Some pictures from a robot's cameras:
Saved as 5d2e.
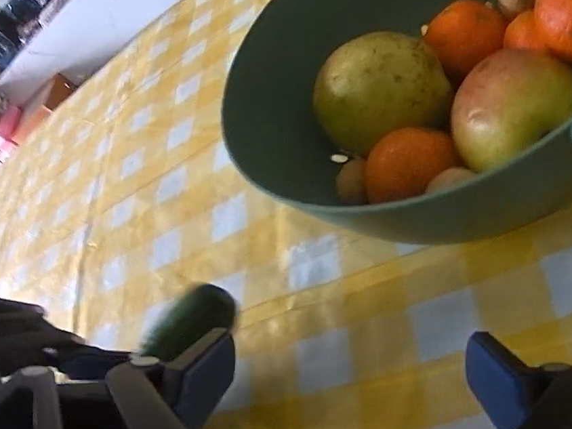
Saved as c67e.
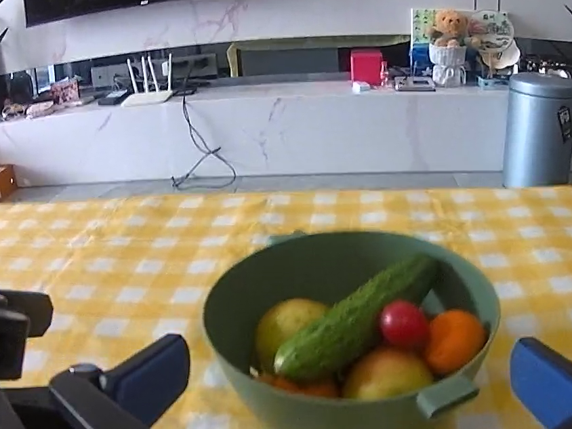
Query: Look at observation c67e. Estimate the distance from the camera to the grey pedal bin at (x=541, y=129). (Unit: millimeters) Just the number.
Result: 1595
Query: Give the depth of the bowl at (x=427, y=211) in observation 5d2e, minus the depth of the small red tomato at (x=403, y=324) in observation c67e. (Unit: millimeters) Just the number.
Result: -147
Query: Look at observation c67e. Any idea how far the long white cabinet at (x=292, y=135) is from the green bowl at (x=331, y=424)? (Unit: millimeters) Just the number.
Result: 1669
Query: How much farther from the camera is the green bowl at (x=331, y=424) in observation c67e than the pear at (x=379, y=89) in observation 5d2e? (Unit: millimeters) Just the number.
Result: 39
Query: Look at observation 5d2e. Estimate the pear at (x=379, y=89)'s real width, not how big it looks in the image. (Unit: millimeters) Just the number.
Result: 68
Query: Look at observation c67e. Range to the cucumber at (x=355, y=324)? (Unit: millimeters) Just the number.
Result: 315
